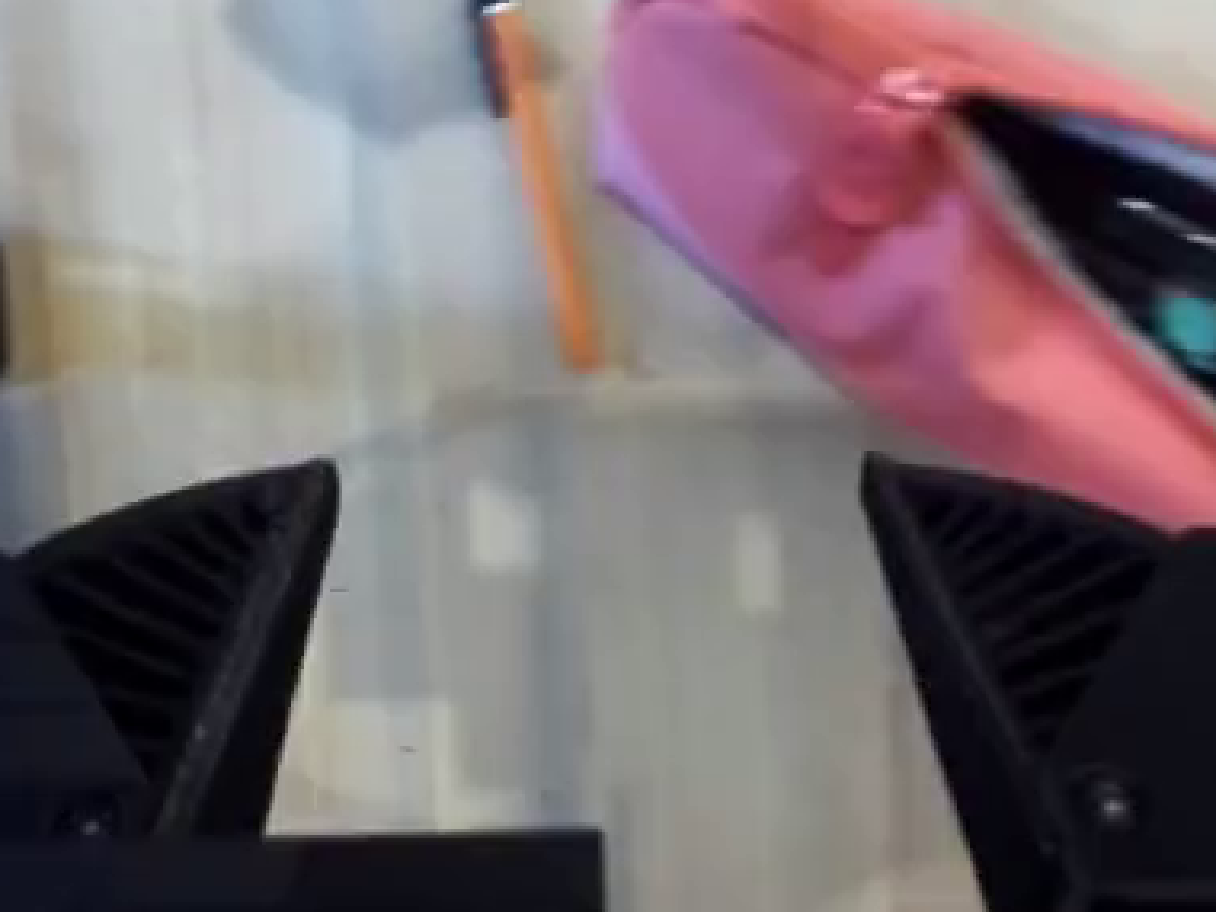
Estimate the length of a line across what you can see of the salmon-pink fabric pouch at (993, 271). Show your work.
Physical span ≈ 10.3 cm
Edges: (919, 431), (1089, 68)
Apparent span = √((1089 - 919)² + (431 - 68)²) = 401 px
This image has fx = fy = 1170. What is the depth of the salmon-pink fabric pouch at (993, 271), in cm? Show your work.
Depth = focal length · physical span / apparent span = 1170 · 10.3 / 401 = 30.1 cm
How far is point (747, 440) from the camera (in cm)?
36.7
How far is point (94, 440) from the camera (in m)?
0.372
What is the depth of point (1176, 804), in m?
0.129
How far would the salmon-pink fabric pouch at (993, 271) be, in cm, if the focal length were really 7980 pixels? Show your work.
Depth = focal length · physical span / apparent span = 7980 · 10.3 / 401 = 205.0 cm
